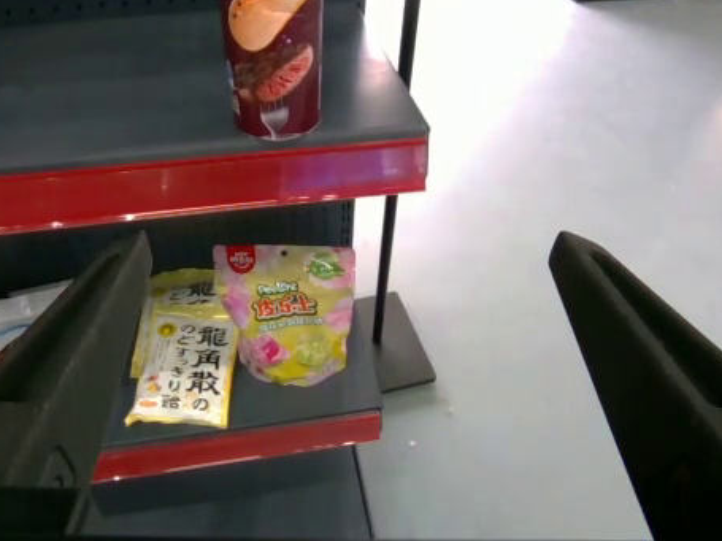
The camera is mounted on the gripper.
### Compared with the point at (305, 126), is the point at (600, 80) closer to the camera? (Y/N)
N

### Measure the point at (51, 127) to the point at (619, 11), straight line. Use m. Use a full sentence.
Measured in 3D, the distance from the point at (51, 127) to the point at (619, 11) is 3.61 m.

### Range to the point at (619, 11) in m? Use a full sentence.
The z-distance from the camera to the point at (619, 11) is 3.21 m.

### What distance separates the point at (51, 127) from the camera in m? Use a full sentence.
The distance from the camera to the point at (51, 127) comes out to 0.38 m.

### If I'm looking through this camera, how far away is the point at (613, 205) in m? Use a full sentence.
The distance from the camera to the point at (613, 205) comes out to 1.98 m.

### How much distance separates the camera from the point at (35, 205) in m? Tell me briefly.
The point at (35, 205) sits 0.35 m from the camera.

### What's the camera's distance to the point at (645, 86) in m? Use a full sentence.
The point at (645, 86) has a depth from the camera of 2.60 m.

